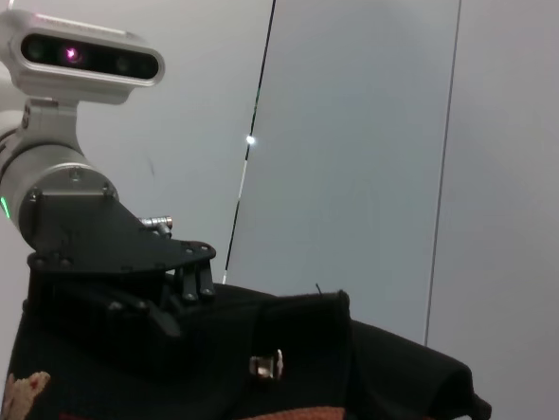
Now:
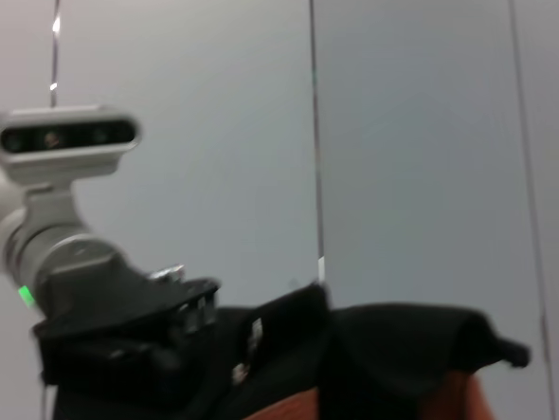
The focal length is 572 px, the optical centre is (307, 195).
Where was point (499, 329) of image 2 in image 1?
hidden
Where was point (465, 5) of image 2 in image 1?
[412, 62]
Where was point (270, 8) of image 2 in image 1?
[230, 17]
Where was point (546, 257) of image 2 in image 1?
[439, 297]
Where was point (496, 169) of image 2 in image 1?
[411, 211]
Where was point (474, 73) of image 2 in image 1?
[407, 123]
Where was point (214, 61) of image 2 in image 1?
[166, 51]
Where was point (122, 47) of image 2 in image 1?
[78, 14]
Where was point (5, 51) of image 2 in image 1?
out of view
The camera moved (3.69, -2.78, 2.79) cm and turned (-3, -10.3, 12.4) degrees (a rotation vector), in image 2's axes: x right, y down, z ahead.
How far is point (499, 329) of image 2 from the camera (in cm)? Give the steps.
Match in image 1: hidden, so can't triangulate
Estimated depth ≈ 62.4 cm
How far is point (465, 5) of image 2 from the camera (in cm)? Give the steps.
Match in image 1: (412, 62)
Lens distortion: small
Corrected for the turn = (412, 62) rotated by (3, 10.3, -12.4) degrees = (488, -9)
Disparity in x = 488 - 465 = 23 px
Pixels from centre = 488 - 307 = 181 px
Depth = (focal length * move right - pixels from centre * move ahead) / disparity = (572 * 3.69 - 181 * 2.79) / 23 = (2110.68 - 504.99) / 23 = 1605.69 / 23 = 69.8 cm
